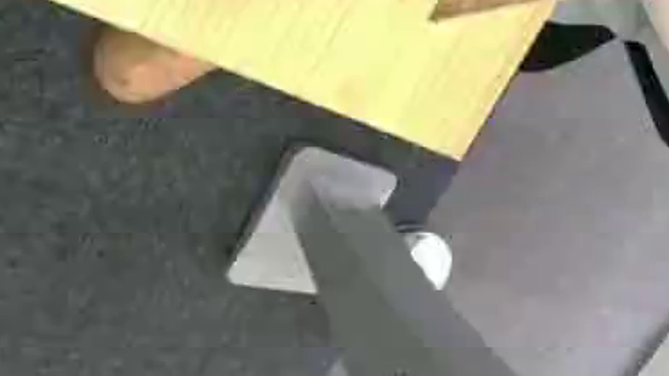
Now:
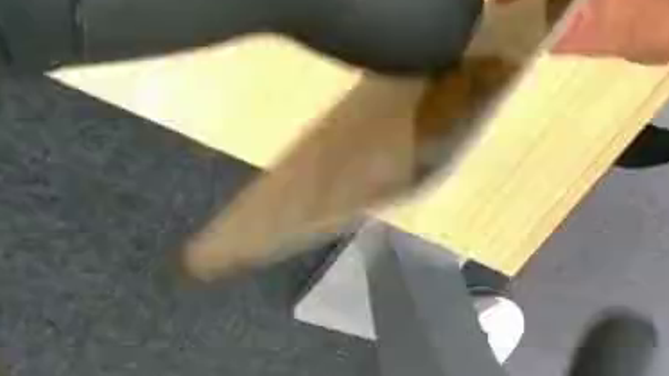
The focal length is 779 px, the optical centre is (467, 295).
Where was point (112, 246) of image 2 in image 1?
[33, 235]
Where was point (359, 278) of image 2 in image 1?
[288, 232]
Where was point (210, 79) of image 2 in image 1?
out of view
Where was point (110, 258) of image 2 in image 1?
[34, 248]
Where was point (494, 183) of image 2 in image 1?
[437, 71]
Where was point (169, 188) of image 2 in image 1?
[83, 167]
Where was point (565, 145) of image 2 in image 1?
[495, 29]
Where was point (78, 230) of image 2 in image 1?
out of view
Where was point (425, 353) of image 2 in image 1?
[368, 290]
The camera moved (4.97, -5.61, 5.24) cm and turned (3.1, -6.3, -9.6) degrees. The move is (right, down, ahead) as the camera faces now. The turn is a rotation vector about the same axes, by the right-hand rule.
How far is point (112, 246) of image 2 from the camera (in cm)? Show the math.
Same point in image 1: (33, 235)
Lens distortion: small
Without the rotation = (33, 235) rotated by (-3.1, 6.3, 9.6) degrees = (152, 219)
Shift in x = 152 − 112 = 40 px
Pixels from centre = 152 − 467 = -315 px
Depth = (focal length × move right − pixels from centre × move ahead) / shift = (779 × 4.97 − (-315) × 5.24) / 40 = (3871.63 − (-1650.6)) / 40 = 5522.23 / 40 = 138.1 cm
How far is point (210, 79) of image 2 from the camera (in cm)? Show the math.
Same point in image 1: out of view, so can't triangulate
Estimated depth ≈ 39.5 cm
